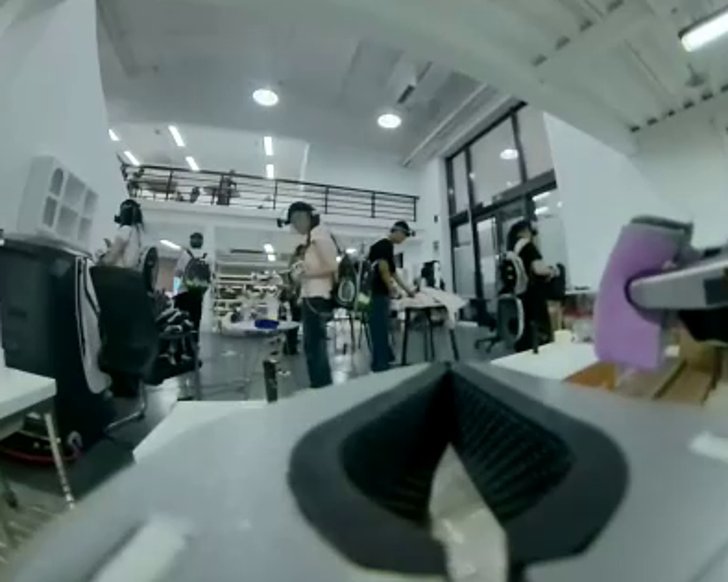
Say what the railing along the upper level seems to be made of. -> Dark-painted metal
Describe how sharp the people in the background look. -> They look soft and somewhat blurry, with little fine detail.
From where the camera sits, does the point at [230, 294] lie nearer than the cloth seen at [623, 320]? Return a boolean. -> false
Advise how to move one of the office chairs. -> Roll it slowly, holding the backrest.
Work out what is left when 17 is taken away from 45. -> Taking 17 away from 45 leaves 28.
